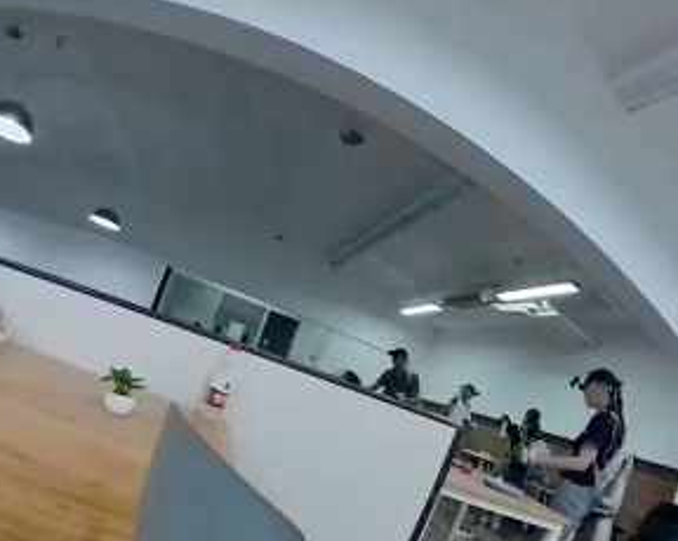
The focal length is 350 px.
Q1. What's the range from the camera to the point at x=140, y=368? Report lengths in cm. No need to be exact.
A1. 88 centimeters

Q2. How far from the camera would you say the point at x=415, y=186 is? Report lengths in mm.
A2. 4155 millimeters

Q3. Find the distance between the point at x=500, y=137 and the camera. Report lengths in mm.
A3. 1677 millimeters

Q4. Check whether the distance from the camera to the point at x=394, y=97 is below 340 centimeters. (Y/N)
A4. Y

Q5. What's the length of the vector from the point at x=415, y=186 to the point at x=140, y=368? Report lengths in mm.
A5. 3764 millimeters

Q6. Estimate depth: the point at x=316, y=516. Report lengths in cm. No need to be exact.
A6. 96 centimeters

